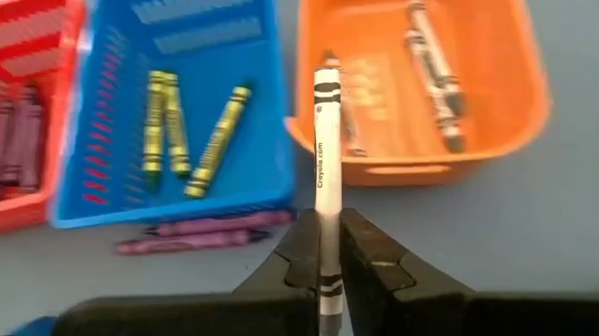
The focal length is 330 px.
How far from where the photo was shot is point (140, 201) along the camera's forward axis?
19.9cm

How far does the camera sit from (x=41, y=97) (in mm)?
252

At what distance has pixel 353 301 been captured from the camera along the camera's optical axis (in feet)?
0.279

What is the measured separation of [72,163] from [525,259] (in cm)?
22.6

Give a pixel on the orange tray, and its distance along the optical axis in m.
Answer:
(421, 92), 0.204 m

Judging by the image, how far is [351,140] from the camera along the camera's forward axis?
195mm

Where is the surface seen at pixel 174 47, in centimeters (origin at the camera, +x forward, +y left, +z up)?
(24.0, 8.9, 8.6)

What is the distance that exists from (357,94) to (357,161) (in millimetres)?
88

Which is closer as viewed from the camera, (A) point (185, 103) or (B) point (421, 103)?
(B) point (421, 103)

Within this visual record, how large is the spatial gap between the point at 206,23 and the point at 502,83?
7.18 inches

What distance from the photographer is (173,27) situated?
22.7 cm

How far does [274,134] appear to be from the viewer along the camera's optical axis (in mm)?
209

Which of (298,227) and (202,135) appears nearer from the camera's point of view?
(298,227)

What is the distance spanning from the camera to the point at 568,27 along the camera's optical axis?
21.0 centimetres

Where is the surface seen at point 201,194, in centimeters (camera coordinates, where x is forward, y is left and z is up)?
(19.6, 5.8, -1.6)

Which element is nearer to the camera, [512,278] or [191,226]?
[512,278]

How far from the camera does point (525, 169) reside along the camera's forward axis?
0.589 feet

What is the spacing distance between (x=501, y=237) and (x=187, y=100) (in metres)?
0.207

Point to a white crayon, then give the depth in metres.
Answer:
[327, 144], 0.105 metres
